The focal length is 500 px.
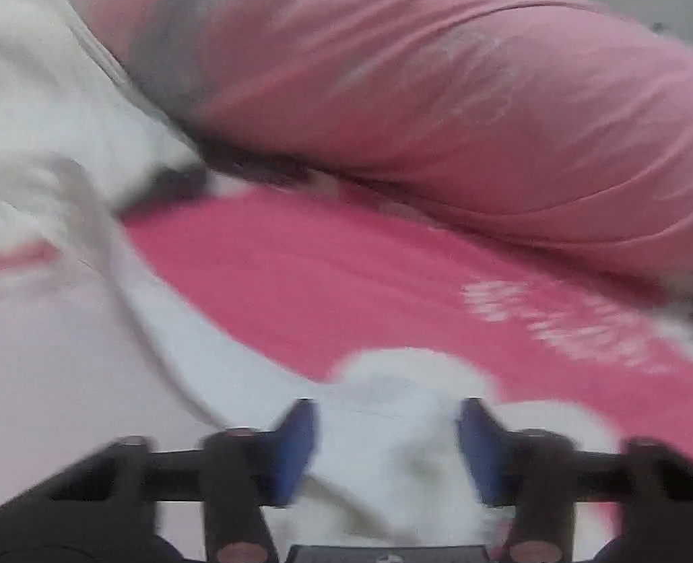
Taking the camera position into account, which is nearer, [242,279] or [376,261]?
[242,279]

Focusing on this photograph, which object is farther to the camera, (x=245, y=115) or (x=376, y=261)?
(x=245, y=115)

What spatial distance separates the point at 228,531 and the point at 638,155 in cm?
44.0

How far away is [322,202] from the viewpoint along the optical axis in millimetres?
492

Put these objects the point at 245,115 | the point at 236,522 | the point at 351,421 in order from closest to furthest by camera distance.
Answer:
the point at 236,522, the point at 351,421, the point at 245,115

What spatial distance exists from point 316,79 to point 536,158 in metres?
0.21

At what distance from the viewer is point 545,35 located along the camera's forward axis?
0.37 metres

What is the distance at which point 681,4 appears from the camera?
4.890 ft

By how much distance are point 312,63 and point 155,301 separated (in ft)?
0.84

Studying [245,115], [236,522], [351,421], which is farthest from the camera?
[245,115]

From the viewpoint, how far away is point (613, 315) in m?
0.43

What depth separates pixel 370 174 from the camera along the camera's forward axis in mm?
514

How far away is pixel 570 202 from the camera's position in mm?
425

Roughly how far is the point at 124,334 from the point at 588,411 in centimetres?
31.1

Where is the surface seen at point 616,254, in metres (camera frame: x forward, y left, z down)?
(0.445, -0.263, -0.027)

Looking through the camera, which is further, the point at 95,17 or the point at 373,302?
the point at 95,17

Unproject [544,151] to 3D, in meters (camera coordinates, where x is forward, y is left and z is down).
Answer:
(0.404, -0.169, -0.113)

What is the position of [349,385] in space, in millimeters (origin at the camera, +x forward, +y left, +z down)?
(298, -2, 62)

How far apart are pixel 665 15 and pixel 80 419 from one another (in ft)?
7.42

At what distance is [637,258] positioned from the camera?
44.0 cm

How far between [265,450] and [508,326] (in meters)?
0.32

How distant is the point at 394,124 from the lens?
44.3 centimetres

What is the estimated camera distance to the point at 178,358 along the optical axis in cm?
28.3
